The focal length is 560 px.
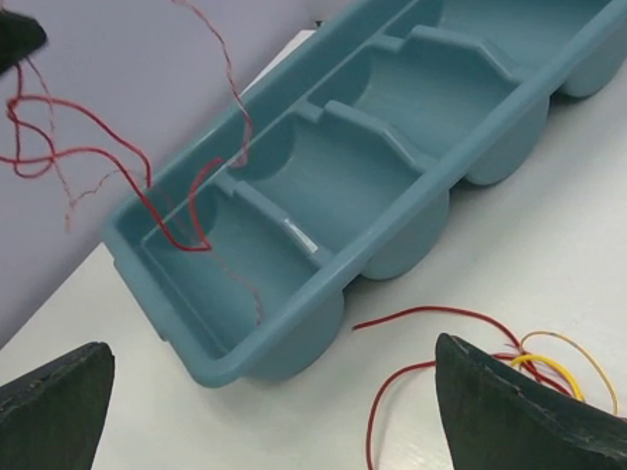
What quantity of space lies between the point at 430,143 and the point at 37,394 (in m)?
0.507

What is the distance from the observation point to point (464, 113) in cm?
55.7

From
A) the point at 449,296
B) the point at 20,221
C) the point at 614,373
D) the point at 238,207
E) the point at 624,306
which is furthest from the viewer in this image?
the point at 20,221

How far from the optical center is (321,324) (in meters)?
0.430

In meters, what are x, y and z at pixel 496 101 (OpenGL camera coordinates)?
(0.167, 0.122, -0.530)

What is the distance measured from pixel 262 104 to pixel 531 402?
563 millimetres

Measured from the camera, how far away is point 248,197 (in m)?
0.522

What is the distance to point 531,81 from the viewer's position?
434 mm

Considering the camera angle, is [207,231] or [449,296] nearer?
[449,296]

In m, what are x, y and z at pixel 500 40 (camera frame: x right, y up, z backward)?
(0.195, 0.203, -0.609)

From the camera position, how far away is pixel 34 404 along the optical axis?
99 mm

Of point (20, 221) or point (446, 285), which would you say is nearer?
point (446, 285)

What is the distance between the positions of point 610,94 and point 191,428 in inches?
18.84

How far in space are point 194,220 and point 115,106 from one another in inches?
9.19

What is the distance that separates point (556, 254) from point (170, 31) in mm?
579

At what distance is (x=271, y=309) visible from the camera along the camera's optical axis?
50.7cm

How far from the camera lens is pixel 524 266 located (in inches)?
17.36

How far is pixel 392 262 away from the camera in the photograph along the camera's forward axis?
45.6cm

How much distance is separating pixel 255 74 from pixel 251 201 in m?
0.420

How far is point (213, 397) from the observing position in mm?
486

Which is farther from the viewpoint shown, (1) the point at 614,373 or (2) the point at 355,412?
(2) the point at 355,412

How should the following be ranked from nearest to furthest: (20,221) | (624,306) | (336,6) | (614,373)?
(614,373) → (624,306) → (20,221) → (336,6)

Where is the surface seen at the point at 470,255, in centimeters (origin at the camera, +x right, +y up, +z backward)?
(13.0, -1.8, -46.9)
